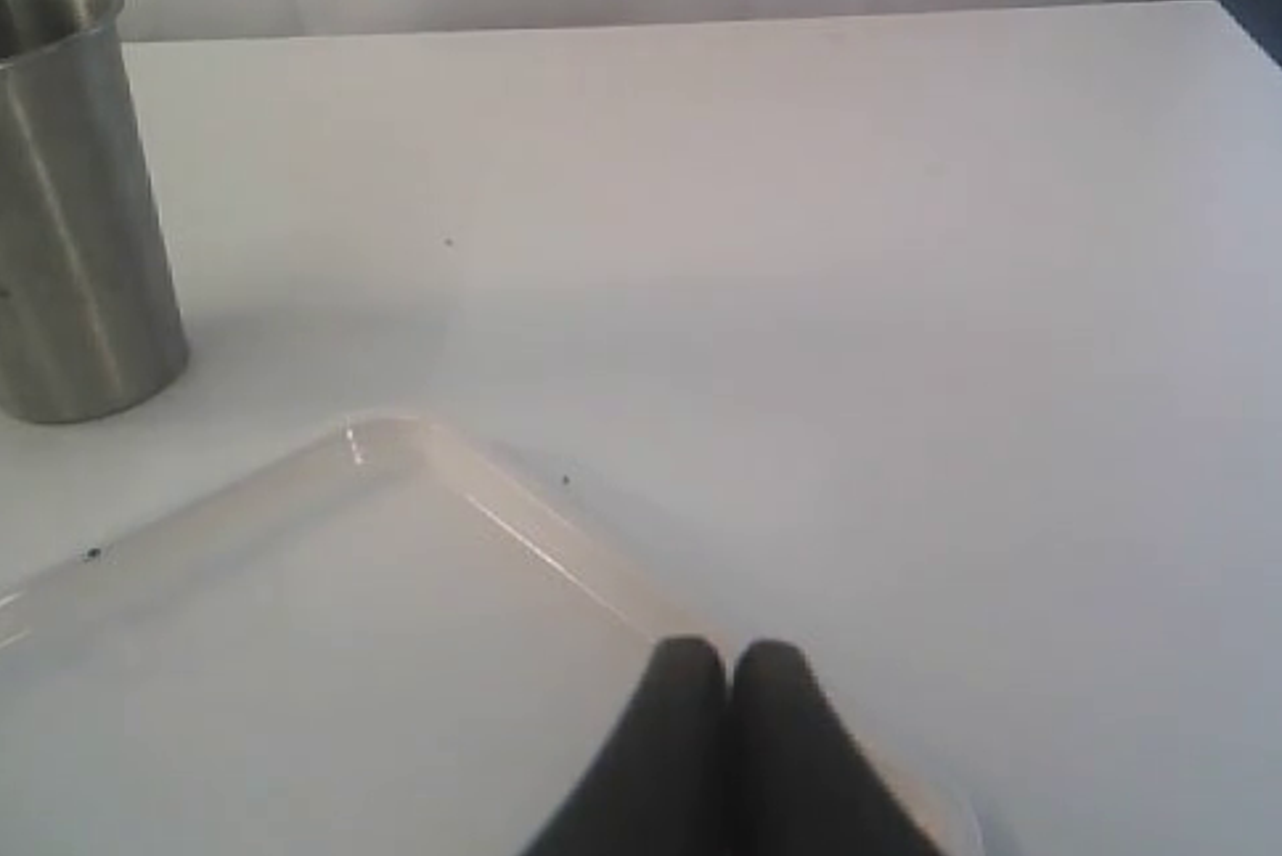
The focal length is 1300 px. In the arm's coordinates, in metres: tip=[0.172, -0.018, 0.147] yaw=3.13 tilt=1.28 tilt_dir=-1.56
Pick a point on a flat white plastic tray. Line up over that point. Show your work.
Flat white plastic tray: pixel (160, 669)
Going straight down, the gripper lands: below the image
Offset right in the image ≈ -0.152 m
Offset up in the image ≈ 0.158 m
Image right, in the arm's axes = (cos(yaw), sin(yaw)) = (cos(3.13), sin(3.13)) = (-1.000, 0.012)
Image up, in the arm's axes = (-sin(yaw), cos(yaw)) = (-0.012, -1.000)
Move = offset right × image right + offset up × image up = -0.152 × (-1.000, 0.012) + 0.158 × (-0.012, -1.000) = (0.150, -0.160) m
Target = tip + move = (0.172, -0.018) + (0.150, -0.160) = (0.322, -0.178) m
Length of the move = √(0.150² + (-0.160)²) = 0.219 m
Already lined up (within 0.02 m)? 0.219 ≥ 0.02, so no
